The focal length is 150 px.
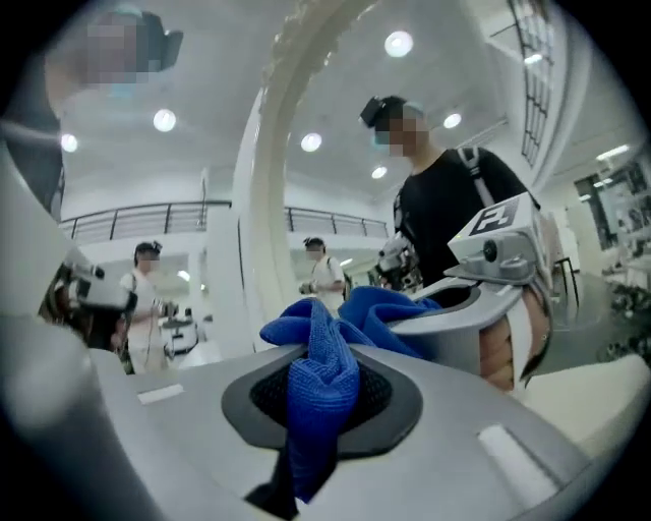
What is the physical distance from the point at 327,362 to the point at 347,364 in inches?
0.44

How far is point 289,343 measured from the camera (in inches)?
3.71

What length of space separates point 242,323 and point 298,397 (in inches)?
47.08

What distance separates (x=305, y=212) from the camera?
14.650 feet

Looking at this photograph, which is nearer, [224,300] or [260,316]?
[260,316]

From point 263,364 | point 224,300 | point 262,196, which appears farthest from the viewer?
point 224,300

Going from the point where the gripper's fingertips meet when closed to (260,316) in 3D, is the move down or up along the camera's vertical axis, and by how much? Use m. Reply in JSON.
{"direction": "down", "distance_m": 0.035}

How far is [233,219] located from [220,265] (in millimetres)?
387

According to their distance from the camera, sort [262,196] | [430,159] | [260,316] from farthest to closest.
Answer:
[430,159]
[262,196]
[260,316]

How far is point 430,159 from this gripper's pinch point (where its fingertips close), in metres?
0.603

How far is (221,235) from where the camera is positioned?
1.058 meters

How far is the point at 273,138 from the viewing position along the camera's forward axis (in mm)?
261

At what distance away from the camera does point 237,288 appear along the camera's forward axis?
1.056 metres

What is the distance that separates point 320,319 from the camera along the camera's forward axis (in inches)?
3.72

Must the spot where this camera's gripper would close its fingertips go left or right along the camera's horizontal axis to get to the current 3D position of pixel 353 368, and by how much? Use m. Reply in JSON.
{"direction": "right", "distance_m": 0.022}

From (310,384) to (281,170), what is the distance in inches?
14.15

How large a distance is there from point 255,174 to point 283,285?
9.01 inches

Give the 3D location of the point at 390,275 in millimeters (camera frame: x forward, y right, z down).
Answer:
(393, 176, 32)

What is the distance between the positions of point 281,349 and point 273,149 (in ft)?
1.170

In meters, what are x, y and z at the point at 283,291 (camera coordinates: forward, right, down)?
(0.257, -0.070, 0.049)

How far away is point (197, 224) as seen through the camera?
124.63 inches

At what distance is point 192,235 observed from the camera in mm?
3019

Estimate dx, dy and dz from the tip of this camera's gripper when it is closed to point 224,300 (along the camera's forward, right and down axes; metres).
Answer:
(0.888, -0.722, 0.220)

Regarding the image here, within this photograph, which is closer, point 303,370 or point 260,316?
point 303,370

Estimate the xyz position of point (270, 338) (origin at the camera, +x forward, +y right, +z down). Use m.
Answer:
(0.099, -0.038, 0.053)

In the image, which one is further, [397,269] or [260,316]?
[397,269]

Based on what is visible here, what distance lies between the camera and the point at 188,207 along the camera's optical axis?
306.3cm
